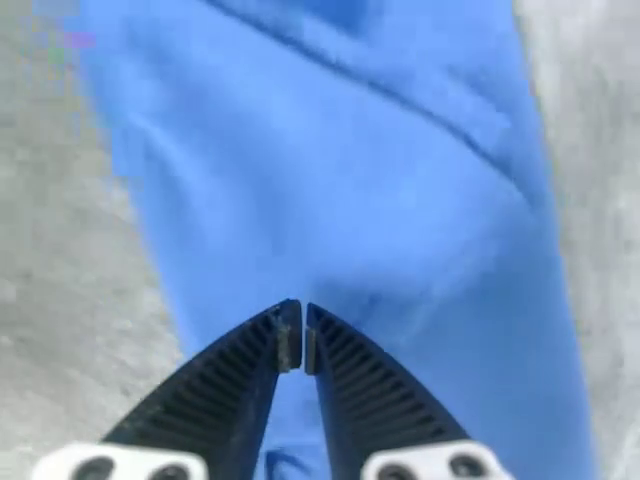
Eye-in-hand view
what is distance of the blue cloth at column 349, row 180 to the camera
5.0 inches
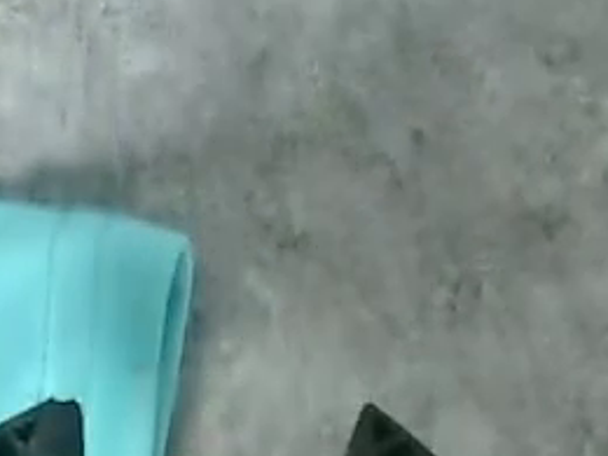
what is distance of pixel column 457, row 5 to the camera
6.3 inches
